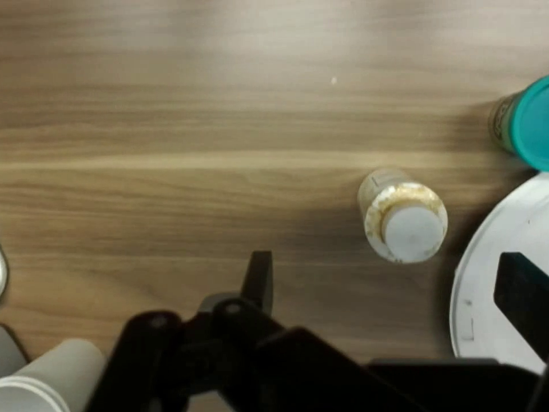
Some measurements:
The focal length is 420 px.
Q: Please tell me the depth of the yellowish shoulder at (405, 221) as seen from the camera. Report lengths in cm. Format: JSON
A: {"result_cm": 18.6}
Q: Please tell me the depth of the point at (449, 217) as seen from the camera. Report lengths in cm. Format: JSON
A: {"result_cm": 27.6}
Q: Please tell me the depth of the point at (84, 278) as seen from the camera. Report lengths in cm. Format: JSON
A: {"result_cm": 32.7}
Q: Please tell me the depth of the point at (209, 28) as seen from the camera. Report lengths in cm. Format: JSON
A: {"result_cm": 27.6}
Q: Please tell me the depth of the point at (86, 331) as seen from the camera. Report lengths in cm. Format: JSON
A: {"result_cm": 33.6}
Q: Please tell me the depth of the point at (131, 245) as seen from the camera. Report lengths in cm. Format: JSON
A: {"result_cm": 31.5}
